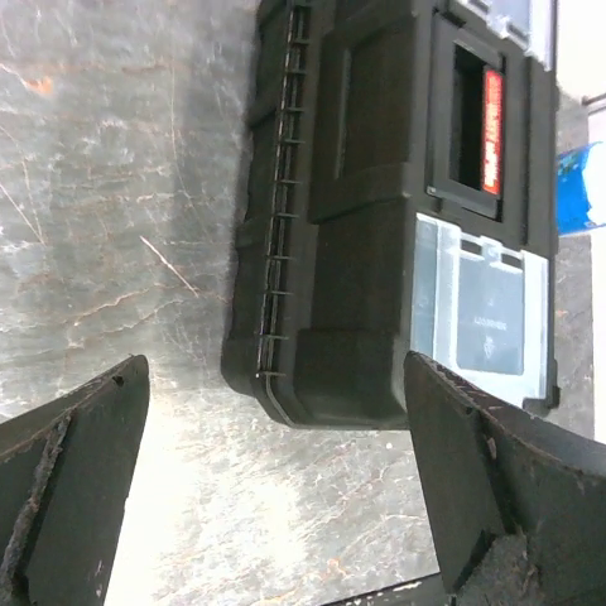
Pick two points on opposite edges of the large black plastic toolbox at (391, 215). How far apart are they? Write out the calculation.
True span ~ 25.2 cm
Edge pixels: (244, 215), (556, 215)
Apparent span = 556 - 244 = 312 px
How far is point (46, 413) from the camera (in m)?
0.100
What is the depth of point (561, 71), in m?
0.806
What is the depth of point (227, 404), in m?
0.442
